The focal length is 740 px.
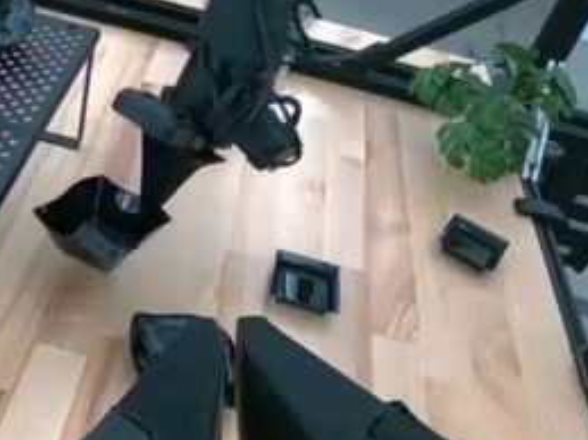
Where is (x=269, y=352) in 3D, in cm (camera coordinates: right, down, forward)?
(-0.3, 1.6, 9.2)

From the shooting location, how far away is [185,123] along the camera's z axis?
0.536 metres

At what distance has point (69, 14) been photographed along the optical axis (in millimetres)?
939

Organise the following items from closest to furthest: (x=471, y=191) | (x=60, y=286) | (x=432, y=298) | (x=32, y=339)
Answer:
(x=32, y=339) → (x=60, y=286) → (x=432, y=298) → (x=471, y=191)

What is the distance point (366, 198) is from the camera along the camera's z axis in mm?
819

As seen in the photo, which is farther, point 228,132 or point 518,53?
point 518,53

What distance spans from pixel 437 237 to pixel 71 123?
40.4cm

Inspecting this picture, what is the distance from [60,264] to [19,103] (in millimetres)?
148

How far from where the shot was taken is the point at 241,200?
75.1cm

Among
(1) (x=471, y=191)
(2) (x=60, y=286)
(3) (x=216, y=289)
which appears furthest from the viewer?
(1) (x=471, y=191)

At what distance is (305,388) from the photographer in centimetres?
8.1

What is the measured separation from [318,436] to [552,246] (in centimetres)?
82.4

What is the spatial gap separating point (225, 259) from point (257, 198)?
0.341 feet

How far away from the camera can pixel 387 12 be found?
3.267m

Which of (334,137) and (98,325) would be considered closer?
(98,325)

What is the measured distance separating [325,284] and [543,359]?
0.210 metres

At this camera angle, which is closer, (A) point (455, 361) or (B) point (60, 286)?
(B) point (60, 286)

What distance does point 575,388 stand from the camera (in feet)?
2.279

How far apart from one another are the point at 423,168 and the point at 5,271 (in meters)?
0.506

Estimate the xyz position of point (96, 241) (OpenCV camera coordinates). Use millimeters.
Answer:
(-164, 18, 591)

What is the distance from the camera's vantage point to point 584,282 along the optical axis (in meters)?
2.345

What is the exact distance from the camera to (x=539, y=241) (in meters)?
0.855

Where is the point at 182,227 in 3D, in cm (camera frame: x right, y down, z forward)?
(-10.7, 0.8, 69.4)
